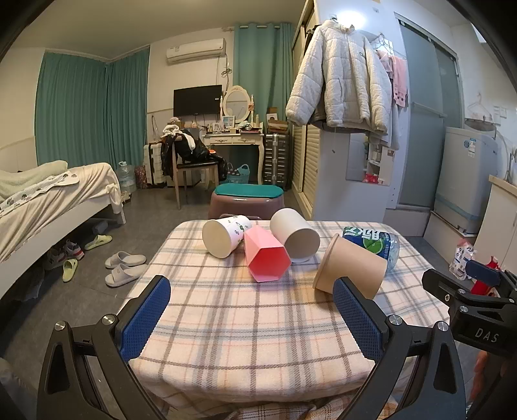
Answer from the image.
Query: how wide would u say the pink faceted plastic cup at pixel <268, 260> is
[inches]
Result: 2.3 inches
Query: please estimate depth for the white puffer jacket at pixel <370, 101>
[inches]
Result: 32.2 inches
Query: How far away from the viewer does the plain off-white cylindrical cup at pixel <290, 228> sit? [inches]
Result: 13.2 inches
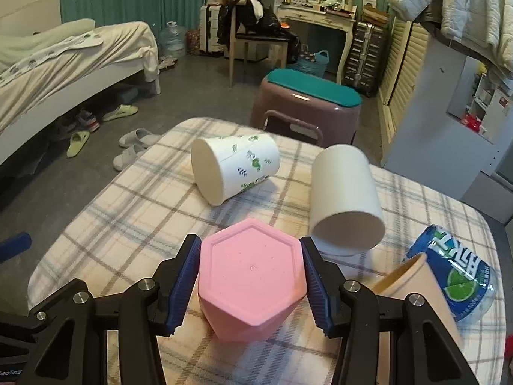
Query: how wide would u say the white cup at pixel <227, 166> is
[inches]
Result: 2.2 inches
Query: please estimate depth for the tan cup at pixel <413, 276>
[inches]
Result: 4.2 inches
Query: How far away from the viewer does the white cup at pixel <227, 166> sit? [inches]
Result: 8.3 inches
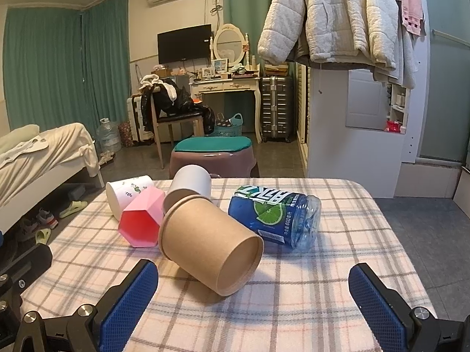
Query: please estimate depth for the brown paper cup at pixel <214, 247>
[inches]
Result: 8.2 inches
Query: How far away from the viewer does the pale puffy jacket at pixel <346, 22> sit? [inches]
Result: 29.5 inches
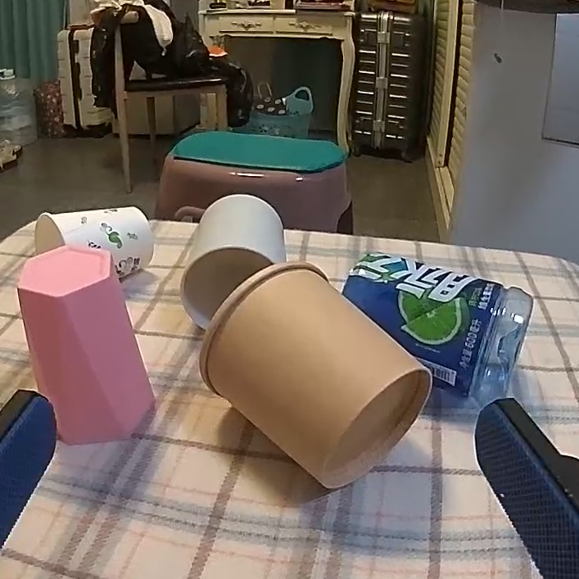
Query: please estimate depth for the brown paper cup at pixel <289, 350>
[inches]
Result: 8.7 inches
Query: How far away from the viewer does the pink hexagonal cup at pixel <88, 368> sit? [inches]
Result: 9.2 inches
